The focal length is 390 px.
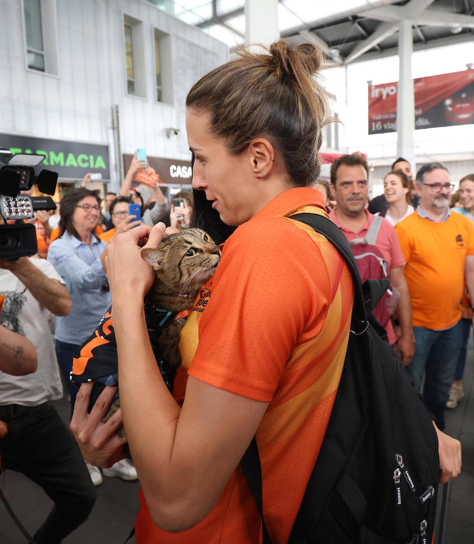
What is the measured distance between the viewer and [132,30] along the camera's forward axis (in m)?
9.20

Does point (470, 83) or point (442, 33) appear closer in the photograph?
point (470, 83)

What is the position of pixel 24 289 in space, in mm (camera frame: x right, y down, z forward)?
(-1113, 93, 2031)

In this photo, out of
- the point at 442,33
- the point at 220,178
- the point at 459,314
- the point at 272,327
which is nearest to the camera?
the point at 272,327

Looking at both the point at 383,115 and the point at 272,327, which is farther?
the point at 383,115

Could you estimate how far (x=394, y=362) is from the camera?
0.94 m

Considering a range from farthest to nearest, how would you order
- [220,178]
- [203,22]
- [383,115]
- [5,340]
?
[383,115], [203,22], [5,340], [220,178]

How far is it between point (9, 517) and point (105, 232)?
322 centimetres

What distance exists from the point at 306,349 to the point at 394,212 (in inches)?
168

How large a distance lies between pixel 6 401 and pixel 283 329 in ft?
5.64

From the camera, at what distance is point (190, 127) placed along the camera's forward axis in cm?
87

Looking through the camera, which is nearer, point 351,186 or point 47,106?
point 351,186

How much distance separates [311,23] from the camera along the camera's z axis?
13.0m

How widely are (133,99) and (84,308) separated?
7670 mm

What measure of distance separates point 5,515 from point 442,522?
2.58 metres

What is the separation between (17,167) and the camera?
56.7 inches

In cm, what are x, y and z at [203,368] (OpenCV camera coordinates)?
(-5, 16, 62)

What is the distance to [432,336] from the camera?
3078 mm

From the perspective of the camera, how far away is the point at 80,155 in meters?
8.13

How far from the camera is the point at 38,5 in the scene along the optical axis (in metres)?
7.39

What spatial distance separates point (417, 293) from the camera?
3.09 m

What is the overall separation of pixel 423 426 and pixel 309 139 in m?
0.71

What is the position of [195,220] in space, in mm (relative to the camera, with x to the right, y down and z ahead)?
(-164, -201, 1521)
